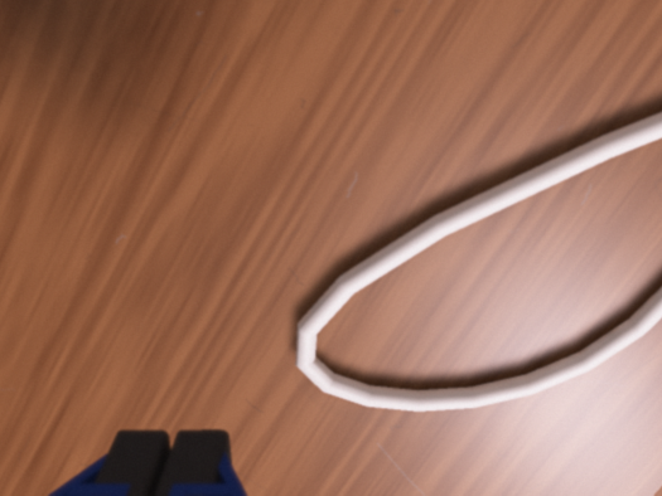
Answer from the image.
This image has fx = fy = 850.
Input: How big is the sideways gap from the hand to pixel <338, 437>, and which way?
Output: right 0.020 m
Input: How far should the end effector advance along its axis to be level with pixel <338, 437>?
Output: 0.054 m
